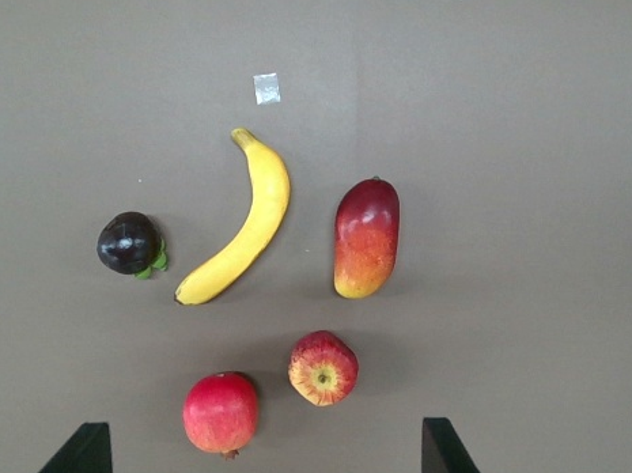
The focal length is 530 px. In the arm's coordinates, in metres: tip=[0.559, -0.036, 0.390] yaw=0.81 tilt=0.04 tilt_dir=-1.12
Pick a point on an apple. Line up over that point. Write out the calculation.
Apple: at (324, 367)
Where the gripper would land: (299, 244)
Offset right in the image ≈ 0.023 m
Offset up in the image ≈ -0.113 m
Image right, in the arm's axes = (cos(yaw), sin(yaw)) = (cos(0.81), sin(0.81)) = (0.689, 0.724)
Image up, in the arm's axes = (-sin(yaw), cos(yaw)) = (-0.724, 0.689)
Move = offset right · image right + offset up · image up = 0.023 · (0.689, 0.724) + (-0.113) · (-0.724, 0.689) = (0.098, -0.061) m
Goal = tip + move = (0.559, -0.036) + (0.098, -0.061) = (0.657, -0.097) m
Length of the move = √(0.098² + (-0.061)²) = 0.115 m
Lined up to begin with (within 0.02 m)? 0.115 ≥ 0.02, so no
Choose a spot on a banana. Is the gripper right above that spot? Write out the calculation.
Banana: at (262, 223)
Where the gripper would land: (299, 244)
Offset right in the image ≈ -0.034 m
Offset up in the image ≈ 0.027 m
Image right, in the arm's axes = (cos(yaw), sin(yaw)) = (cos(0.81), sin(0.81)) = (0.689, 0.724)
Image up, in the arm's axes = (-sin(yaw), cos(yaw)) = (-0.724, 0.689)
Move = offset right · image right + offset up · image up = -0.034 · (0.689, 0.724) + 0.027 · (-0.724, 0.689) = (-0.043, -0.006) m
Goal = tip + move = (0.559, -0.036) + (-0.043, -0.006) = (0.516, -0.042) m
Length of the move = √((-0.043)² + (-0.006)²) = 0.043 m
Lined up (within 0.02 m)? 0.043 ≥ 0.02, so no
